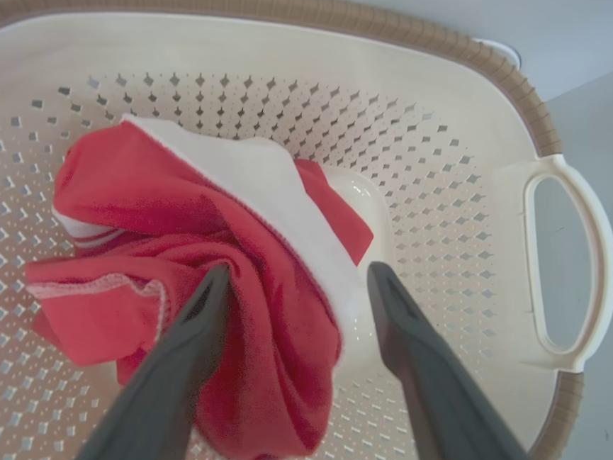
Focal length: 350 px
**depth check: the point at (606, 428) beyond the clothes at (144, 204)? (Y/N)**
Y

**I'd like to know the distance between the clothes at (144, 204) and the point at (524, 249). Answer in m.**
0.183 m

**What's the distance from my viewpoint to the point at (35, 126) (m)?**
0.154 m

